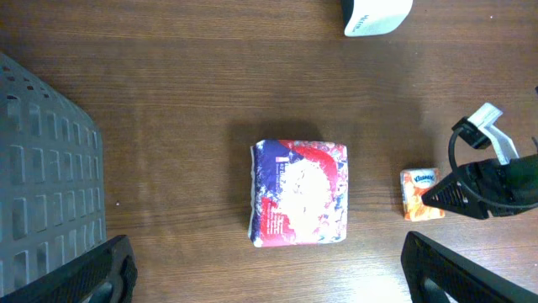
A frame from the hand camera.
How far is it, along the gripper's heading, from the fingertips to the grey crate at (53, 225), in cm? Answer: 10.7 centimetres
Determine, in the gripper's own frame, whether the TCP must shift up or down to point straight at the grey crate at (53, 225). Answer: down
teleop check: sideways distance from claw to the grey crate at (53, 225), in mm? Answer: 183 millimetres to the left
